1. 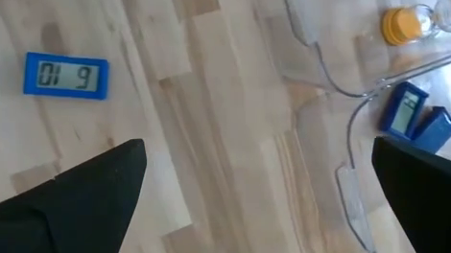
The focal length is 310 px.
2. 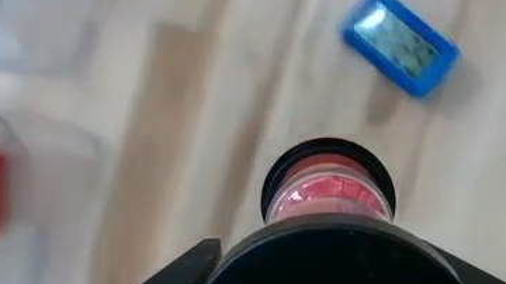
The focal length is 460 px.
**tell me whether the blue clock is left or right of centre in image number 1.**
left

